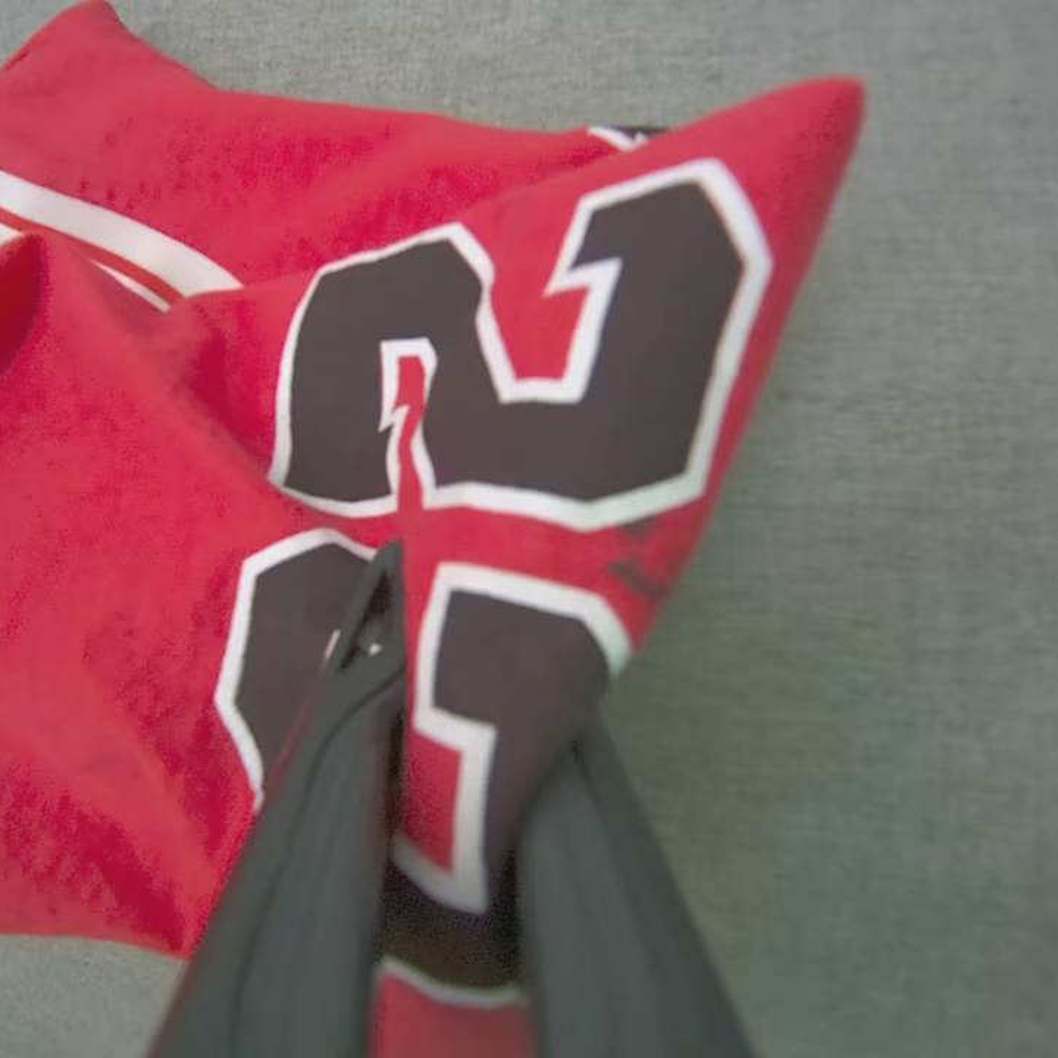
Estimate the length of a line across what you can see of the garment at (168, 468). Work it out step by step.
Physical size ~ 18.5 cm
Edge pixels: (118, 938), (209, 85)
Apparent size = sqrt((209 - 118)**2 + (938 - 85)**2) = 858 px
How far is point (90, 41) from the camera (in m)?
0.173
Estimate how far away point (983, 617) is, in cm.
12.3
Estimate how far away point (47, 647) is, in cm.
14.8
